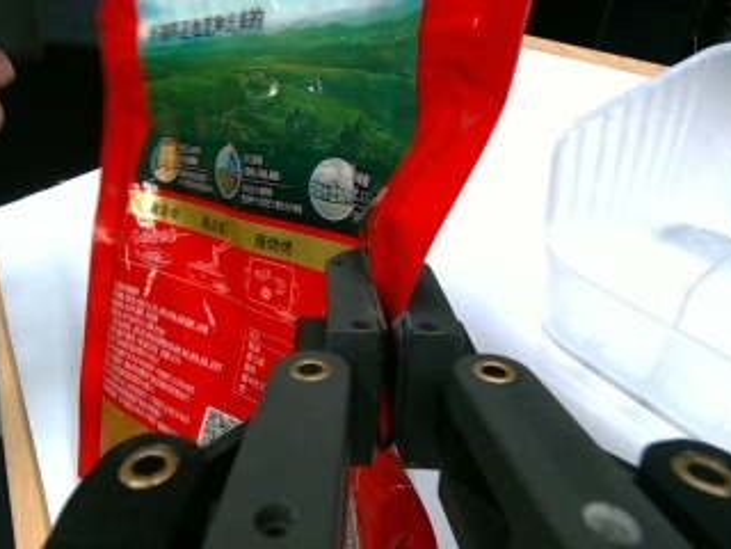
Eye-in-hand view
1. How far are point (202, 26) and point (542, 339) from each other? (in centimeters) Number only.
18.9
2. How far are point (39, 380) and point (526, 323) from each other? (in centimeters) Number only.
24.8
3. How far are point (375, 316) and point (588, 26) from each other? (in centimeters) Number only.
155.7
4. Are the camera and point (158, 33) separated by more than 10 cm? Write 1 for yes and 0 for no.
1
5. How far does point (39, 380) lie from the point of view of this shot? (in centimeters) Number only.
24.6
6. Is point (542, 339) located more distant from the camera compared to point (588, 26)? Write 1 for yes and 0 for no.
0
